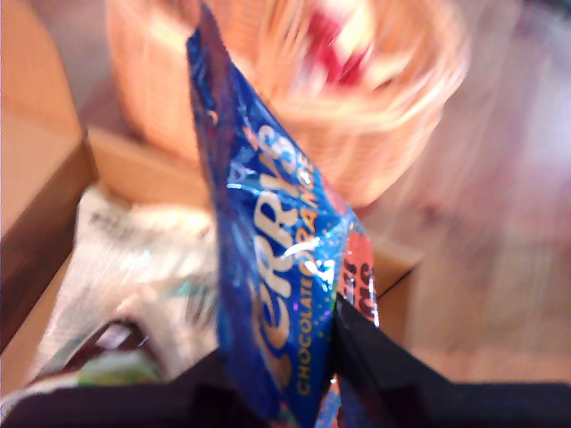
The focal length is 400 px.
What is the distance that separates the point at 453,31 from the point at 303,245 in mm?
198

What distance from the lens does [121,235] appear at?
21.4 cm

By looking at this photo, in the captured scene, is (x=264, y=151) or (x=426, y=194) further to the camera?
(x=426, y=194)

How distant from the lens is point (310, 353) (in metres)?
0.09

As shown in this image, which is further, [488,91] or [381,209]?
[488,91]

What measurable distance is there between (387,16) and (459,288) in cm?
19.7

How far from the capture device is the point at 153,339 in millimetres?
197

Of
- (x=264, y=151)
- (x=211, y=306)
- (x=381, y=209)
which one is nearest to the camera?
(x=264, y=151)

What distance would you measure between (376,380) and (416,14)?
247mm

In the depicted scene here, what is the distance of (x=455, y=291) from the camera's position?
0.962 feet

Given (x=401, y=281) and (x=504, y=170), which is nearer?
(x=401, y=281)

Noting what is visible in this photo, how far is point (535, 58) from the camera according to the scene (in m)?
0.47

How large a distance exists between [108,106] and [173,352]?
0.644 ft

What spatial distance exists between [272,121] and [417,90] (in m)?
0.12

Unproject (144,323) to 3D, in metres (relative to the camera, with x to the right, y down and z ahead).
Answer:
(-0.072, 0.051, 0.199)

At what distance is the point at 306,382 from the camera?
0.295ft

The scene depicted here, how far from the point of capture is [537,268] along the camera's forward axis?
0.32 m

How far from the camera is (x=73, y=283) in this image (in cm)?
19.4

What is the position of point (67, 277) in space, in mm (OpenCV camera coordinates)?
(-107, 28, 194)

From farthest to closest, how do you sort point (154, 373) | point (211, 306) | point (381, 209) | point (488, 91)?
point (488, 91) > point (381, 209) > point (211, 306) > point (154, 373)

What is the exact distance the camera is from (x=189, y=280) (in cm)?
21.9

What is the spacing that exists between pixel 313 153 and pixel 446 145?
195 mm

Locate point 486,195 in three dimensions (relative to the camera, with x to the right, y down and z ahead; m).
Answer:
(0.167, -0.020, 0.347)
